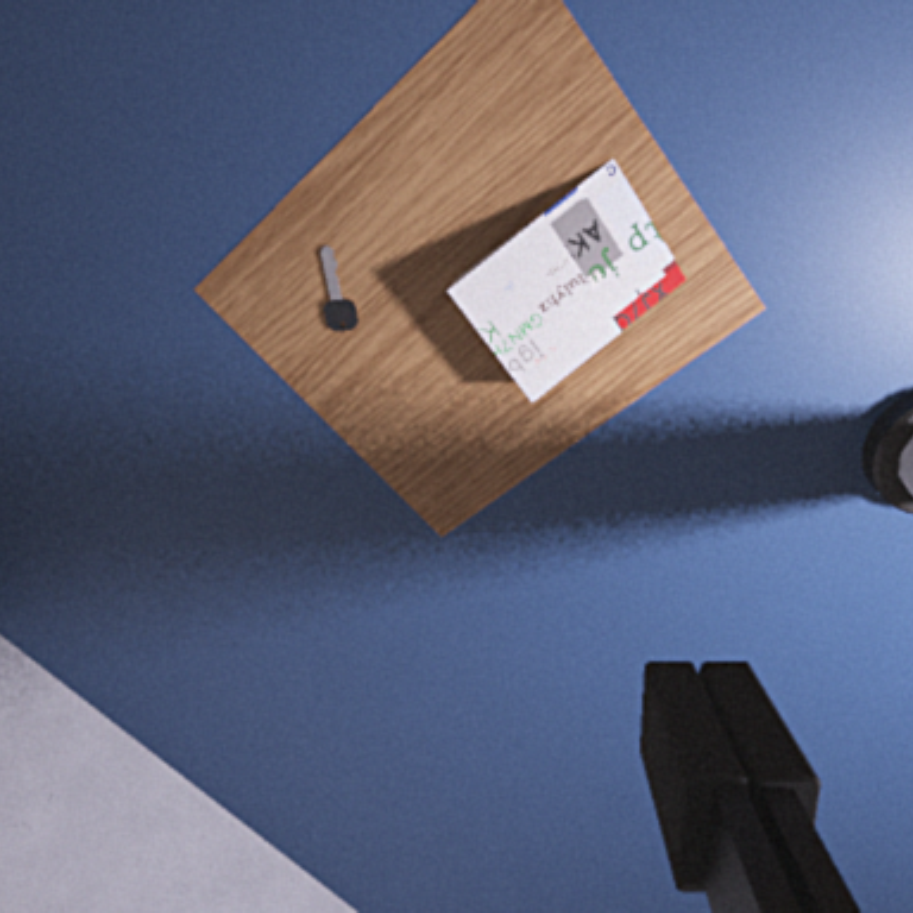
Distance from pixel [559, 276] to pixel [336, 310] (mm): 146 mm
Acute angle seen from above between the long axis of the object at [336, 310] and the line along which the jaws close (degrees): 85°
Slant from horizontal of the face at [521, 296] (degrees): 18°
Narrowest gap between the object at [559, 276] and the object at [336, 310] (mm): 68 mm
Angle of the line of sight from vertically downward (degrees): 27°
